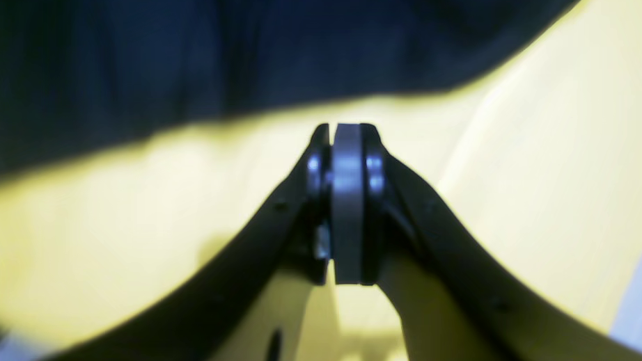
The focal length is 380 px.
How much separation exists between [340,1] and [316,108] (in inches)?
2.51

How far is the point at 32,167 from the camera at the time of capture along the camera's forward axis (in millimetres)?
187

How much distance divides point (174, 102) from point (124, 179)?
4.6cm

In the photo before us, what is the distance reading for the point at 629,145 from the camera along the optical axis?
0.304 m

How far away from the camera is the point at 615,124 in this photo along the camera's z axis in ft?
0.969

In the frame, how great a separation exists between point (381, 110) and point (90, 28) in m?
0.157

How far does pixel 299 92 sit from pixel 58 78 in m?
0.115

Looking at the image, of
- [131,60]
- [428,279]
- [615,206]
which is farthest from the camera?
[615,206]

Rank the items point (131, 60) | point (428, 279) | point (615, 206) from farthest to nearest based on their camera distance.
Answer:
point (615, 206) > point (131, 60) > point (428, 279)

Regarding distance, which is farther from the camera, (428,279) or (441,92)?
(441,92)

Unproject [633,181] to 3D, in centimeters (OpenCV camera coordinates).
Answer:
(27.4, 0.1, 31.3)

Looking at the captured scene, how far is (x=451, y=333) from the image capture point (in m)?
0.062

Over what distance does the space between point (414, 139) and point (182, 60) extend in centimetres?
14.3

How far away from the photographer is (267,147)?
0.219 meters

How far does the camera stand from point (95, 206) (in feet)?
0.649

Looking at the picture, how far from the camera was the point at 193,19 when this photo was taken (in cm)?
19.7

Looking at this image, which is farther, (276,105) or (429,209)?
(276,105)

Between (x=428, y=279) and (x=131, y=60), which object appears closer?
(x=428, y=279)

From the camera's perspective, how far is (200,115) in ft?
0.677

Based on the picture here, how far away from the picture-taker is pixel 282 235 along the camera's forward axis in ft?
0.247

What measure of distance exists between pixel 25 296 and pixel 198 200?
0.294 ft

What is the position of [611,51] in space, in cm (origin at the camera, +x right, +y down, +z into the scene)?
(23.2, -10.3, 28.2)

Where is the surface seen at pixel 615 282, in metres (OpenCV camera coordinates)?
(0.263, 0.091, 0.323)
